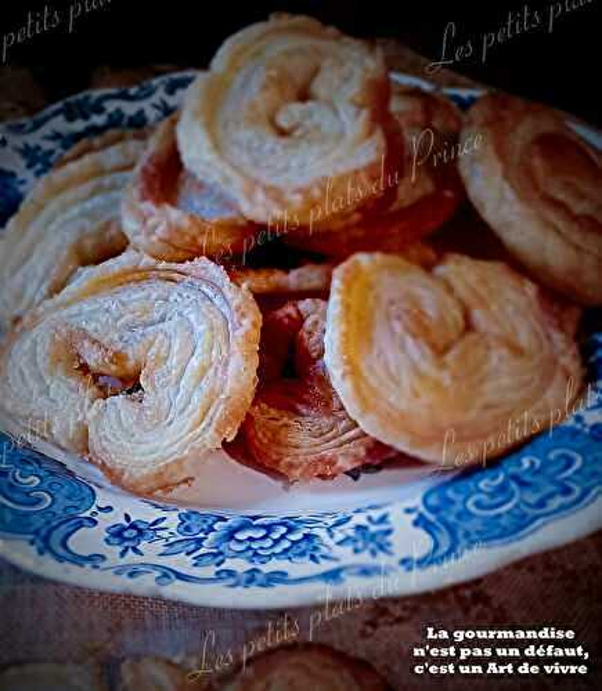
> i need the depth for the palmier pastry located at (447, 355)
0.353 metres.
> Determine the physical width of the palmier pastry located at (447, 355).
0.072 metres.
